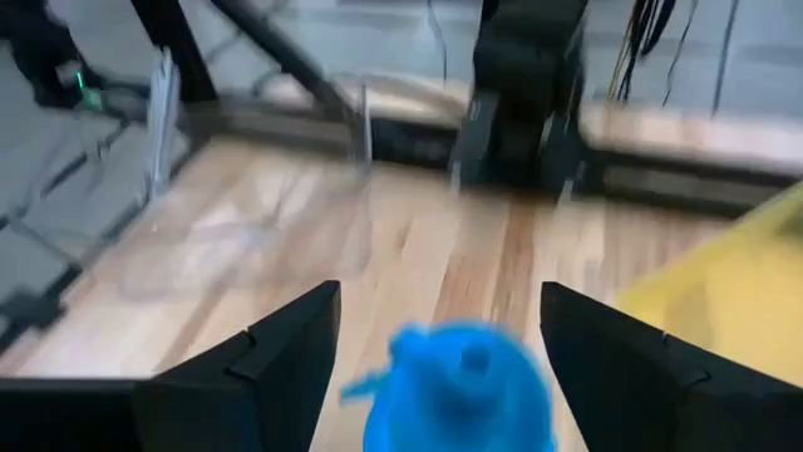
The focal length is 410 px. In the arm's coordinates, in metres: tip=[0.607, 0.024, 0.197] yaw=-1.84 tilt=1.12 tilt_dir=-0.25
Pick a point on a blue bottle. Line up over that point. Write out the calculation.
Blue bottle: pixel (461, 396)
Going straight down, the gripper lands at: (440, 336)
Error right in the picture ≈ 0.005 m
Error up in the picture ≈ -0.016 m
Picture right, in the arm's axes = (cos(yaw), sin(yaw)) = (cos(-1.84), sin(-1.84)) = (-0.266, -0.964)
Picture up, in the arm's axes = (-sin(yaw), cos(yaw)) = (0.964, -0.266)
Move = error right × picture right + error up × picture up = 0.005 × (-0.266, -0.964) + (-0.016) × (0.964, -0.266) = (-0.017, -0.001) m
Goal = tip + move = (0.607, 0.024) + (-0.017, -0.001) = (0.590, 0.023) m
Distance to move = √((-0.017)² + (-0.001)²) = 0.017 m
Lined up before the move (within 0.02 m)? 0.017 < 0.02, so yes
